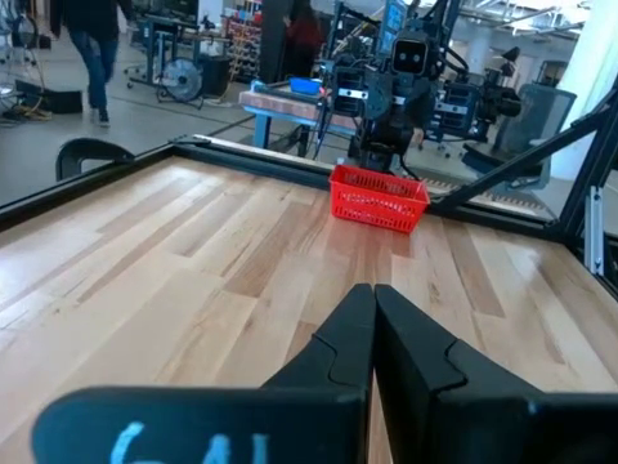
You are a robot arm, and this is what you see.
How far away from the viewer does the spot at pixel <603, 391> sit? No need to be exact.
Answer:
33 cm
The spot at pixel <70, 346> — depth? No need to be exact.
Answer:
31 cm
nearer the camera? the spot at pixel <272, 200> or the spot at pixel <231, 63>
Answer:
the spot at pixel <272, 200>
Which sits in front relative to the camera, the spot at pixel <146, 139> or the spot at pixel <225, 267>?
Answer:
the spot at pixel <225, 267>
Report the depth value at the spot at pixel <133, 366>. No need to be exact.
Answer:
30 cm
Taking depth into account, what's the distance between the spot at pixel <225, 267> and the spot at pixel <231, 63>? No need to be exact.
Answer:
396 cm
